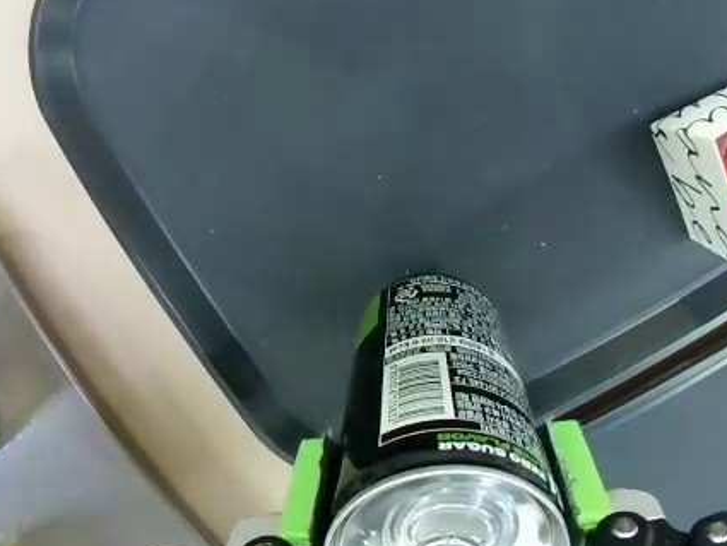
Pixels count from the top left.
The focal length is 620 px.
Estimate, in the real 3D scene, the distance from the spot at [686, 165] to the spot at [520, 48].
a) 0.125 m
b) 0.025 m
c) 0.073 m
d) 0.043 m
c)

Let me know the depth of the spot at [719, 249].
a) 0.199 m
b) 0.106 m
a)

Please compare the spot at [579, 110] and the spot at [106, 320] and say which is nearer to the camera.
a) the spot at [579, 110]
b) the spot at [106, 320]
a)

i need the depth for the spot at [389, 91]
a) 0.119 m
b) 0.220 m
b)

